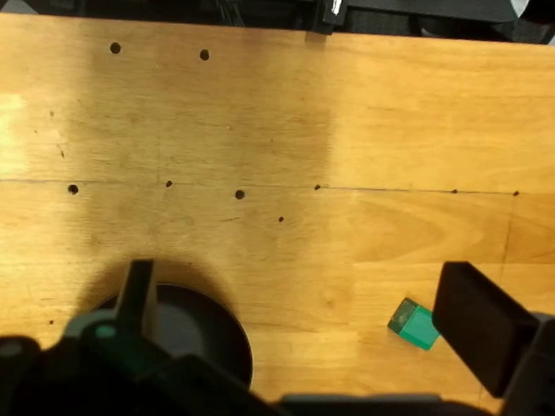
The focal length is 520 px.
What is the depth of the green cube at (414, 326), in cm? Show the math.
Real size: about 3.8 cm
Edges: (407, 340), (425, 308)
Apparent size = sqrt((425 - 407)^2 + (340 - 308)^2) = 37 px
Distance from the camera = focal length * real size / apparent size = 520 * 3.8 / 37 = 53.4 cm
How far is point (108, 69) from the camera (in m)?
0.476
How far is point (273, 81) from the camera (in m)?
0.492
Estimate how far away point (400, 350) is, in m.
0.561
